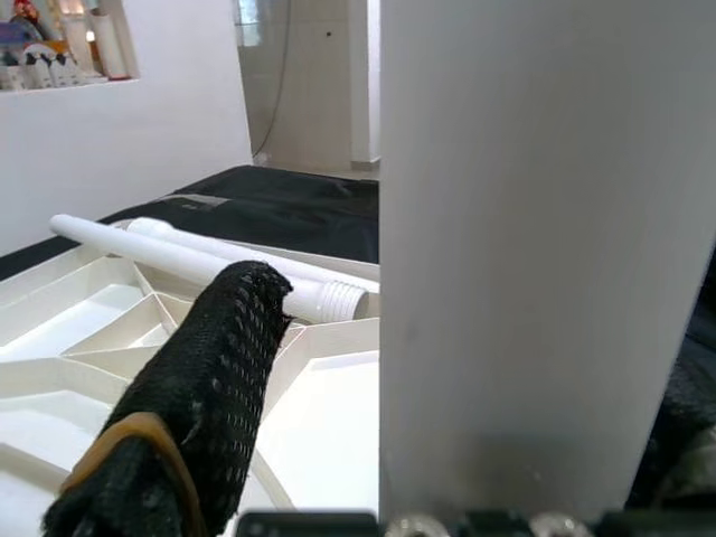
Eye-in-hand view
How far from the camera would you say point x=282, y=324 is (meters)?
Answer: From the lens, point x=282, y=324 is about 0.095 meters away.
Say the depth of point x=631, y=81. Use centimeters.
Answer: Point x=631, y=81 appears at a camera distance of 4.9 centimeters.
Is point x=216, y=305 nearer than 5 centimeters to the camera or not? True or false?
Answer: false
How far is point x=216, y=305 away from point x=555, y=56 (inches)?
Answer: The Euclidean distance from point x=216, y=305 to point x=555, y=56 measures 2.4 inches.
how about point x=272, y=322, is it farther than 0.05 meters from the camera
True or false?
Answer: true
